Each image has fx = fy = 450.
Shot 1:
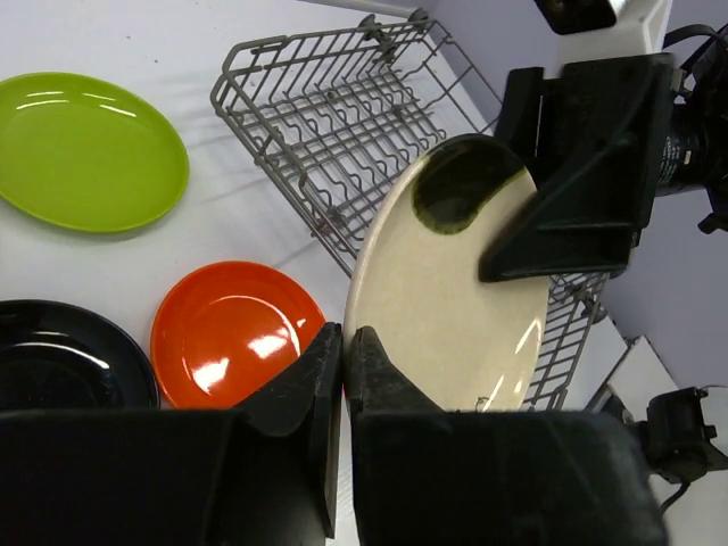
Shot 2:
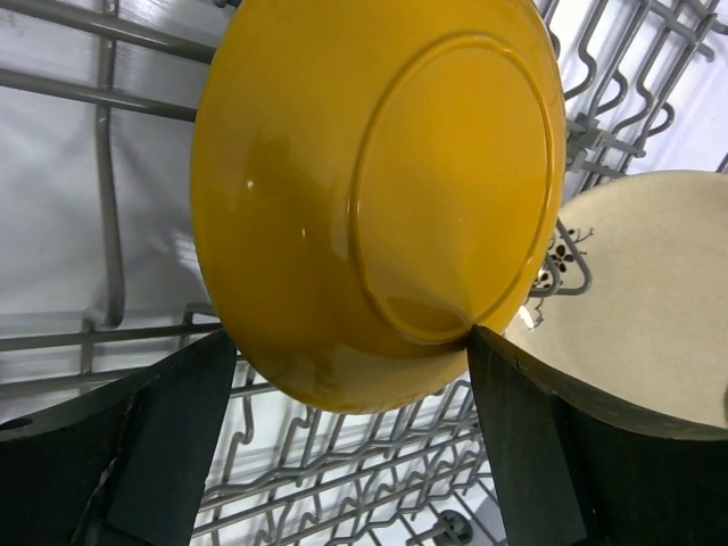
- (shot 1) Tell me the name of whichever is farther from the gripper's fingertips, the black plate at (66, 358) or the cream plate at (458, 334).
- The black plate.
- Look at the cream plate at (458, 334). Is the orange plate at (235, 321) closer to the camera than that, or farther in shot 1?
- Farther.
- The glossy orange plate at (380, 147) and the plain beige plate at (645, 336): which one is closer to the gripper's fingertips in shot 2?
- The glossy orange plate.
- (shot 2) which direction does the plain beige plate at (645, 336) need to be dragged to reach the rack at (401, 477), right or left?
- Left.
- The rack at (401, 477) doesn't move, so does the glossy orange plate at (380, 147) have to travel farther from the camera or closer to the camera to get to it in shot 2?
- Farther.
